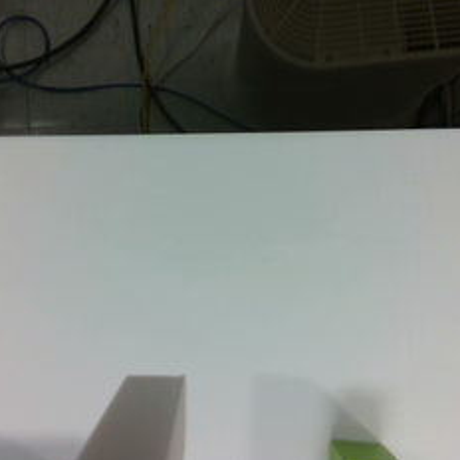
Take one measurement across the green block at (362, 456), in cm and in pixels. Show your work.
True size ≈ 3.1 cm
Edges: (332, 456), (393, 456)
Apparent size = 393 − 332 = 61 px
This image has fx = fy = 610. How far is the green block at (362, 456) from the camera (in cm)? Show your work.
Depth = focal length × true size ÷ apparent size = 610 × 3.1 ÷ 61 = 31.0 cm
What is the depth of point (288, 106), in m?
1.043
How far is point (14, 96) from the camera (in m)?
1.283
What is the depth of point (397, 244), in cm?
32.9
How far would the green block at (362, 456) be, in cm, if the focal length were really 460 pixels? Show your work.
Depth = focal length × true size ÷ apparent size = 460 × 3.1 ÷ 61 = 23.4 cm
